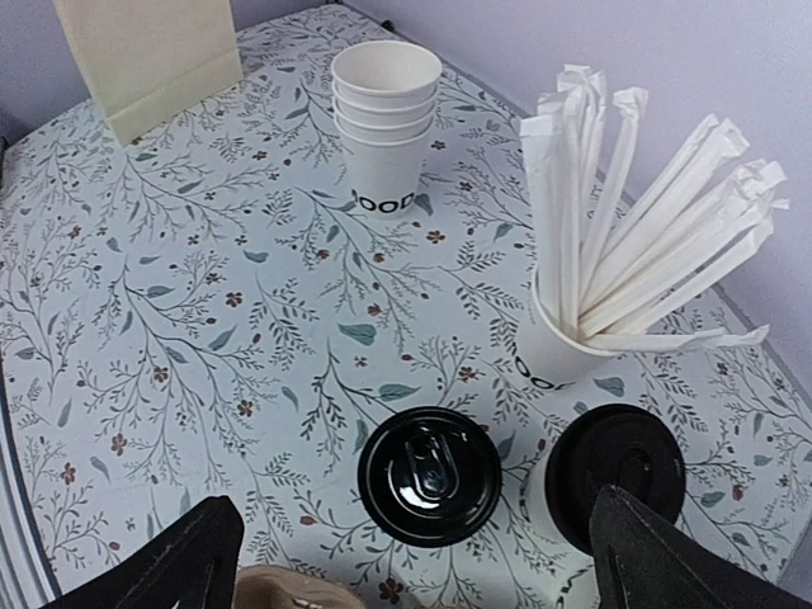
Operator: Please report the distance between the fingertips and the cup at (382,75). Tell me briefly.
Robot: approx 14.0in
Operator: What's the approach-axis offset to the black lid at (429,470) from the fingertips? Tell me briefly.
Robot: It's 5.0in.
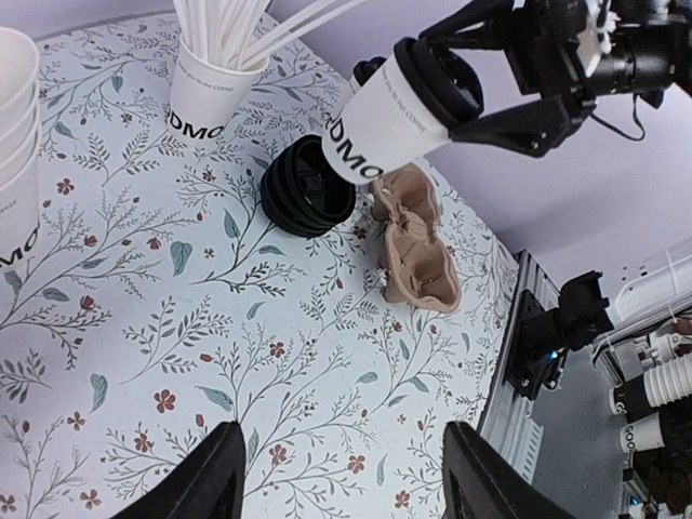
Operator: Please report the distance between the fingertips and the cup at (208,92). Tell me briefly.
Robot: approx 11.8in
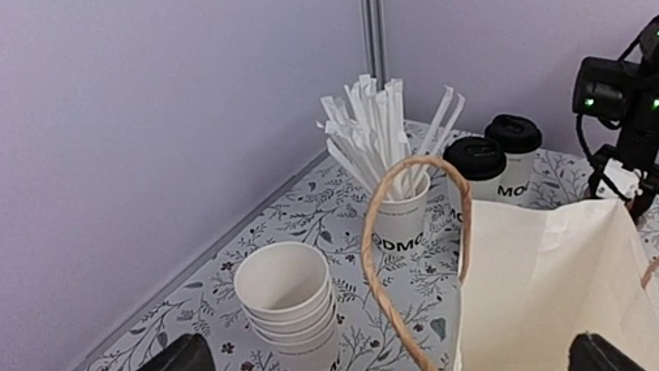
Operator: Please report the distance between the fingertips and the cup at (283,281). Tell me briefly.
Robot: approx 14.0in
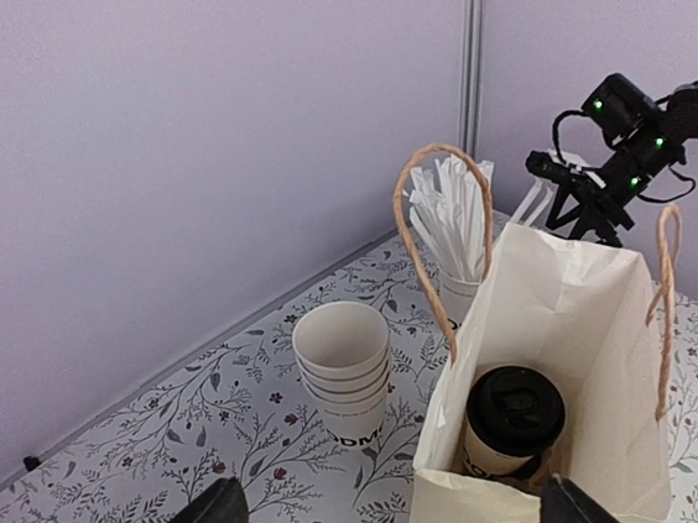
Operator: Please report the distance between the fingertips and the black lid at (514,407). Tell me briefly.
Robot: approx 10.5in
